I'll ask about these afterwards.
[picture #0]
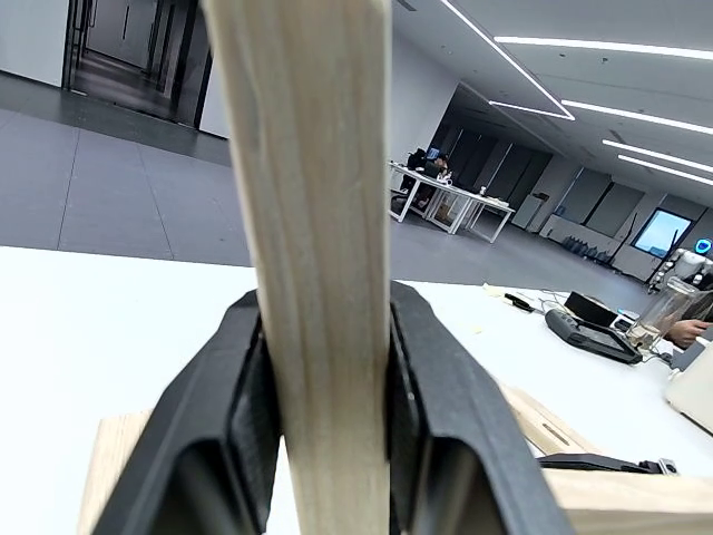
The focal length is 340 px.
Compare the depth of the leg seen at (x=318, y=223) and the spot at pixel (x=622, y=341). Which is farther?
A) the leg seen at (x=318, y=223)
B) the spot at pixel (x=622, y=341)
B

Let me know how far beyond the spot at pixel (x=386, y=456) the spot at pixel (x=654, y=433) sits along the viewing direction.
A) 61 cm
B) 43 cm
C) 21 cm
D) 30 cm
B

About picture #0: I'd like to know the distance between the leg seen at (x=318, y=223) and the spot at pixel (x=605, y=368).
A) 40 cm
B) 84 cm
B

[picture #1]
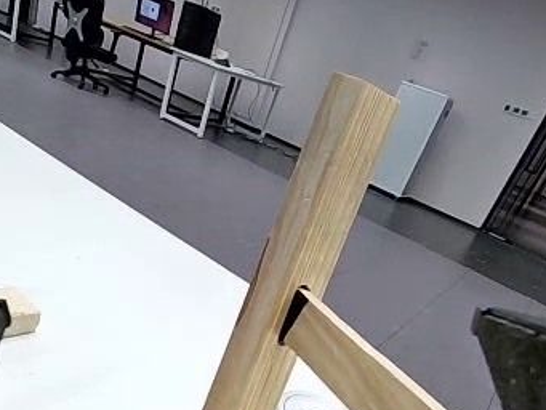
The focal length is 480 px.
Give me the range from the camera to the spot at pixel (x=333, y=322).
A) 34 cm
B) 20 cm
B

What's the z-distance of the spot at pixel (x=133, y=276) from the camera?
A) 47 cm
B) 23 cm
A

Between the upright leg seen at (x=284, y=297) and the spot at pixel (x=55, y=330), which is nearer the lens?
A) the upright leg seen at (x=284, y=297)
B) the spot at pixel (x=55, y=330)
A

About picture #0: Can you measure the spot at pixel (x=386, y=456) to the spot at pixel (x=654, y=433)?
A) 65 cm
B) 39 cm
A

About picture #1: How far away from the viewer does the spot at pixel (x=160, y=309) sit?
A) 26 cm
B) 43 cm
B

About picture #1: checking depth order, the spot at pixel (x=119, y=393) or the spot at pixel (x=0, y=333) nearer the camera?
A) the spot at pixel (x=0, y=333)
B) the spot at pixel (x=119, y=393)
A

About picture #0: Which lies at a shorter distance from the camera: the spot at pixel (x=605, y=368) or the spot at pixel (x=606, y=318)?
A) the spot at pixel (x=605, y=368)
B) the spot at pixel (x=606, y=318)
A

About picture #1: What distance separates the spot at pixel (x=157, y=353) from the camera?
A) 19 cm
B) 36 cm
B

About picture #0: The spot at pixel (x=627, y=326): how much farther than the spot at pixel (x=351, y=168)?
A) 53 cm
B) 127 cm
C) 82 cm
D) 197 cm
C

